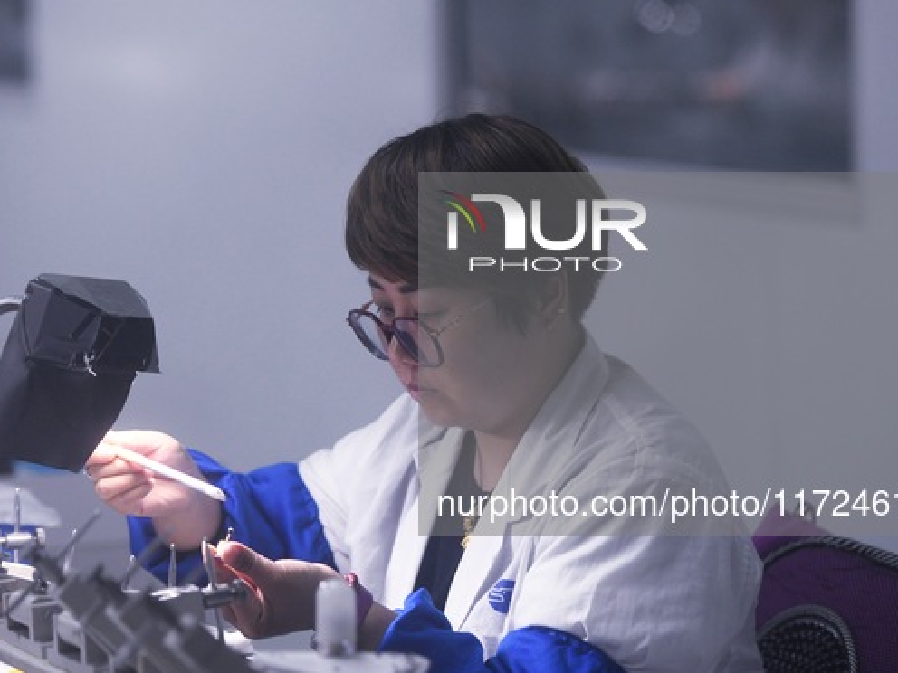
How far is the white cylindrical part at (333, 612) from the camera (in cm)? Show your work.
Edges: (337, 578), (335, 656)
Physical size ≈ 5.0 cm
Size in the image = √((337 - 335)² + (656 - 578)²) = 78 px
Focal length ≈ 3830 px
Distance from the camera = focal length × physical size / size in the image = 3830 × 5.0 / 78 = 245.5 cm
